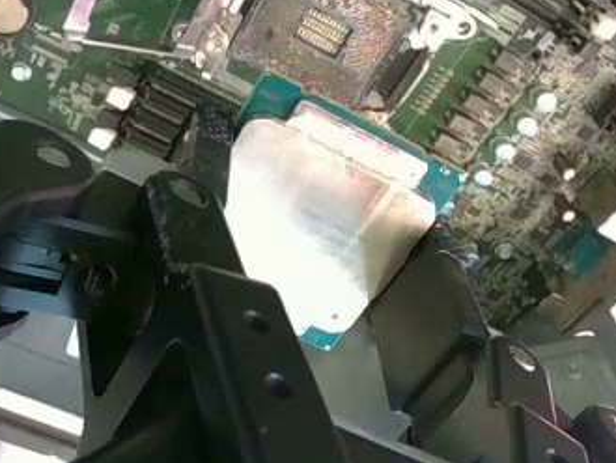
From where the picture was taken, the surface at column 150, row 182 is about 113 mm away.
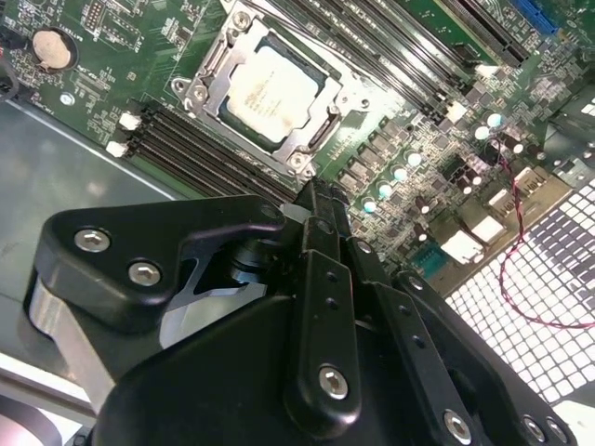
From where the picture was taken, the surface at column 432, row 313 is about 104 mm away.
